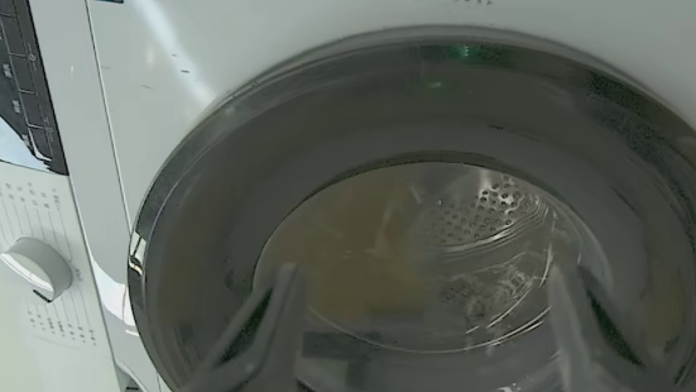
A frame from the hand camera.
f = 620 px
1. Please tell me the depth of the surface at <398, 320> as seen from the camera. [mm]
588 mm
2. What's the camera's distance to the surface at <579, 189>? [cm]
41.9 cm
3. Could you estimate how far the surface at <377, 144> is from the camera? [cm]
41.0 cm
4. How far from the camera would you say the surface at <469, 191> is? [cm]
49.9 cm
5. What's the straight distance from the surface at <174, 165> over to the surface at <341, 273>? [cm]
19.4 cm
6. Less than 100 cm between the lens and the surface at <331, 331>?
yes
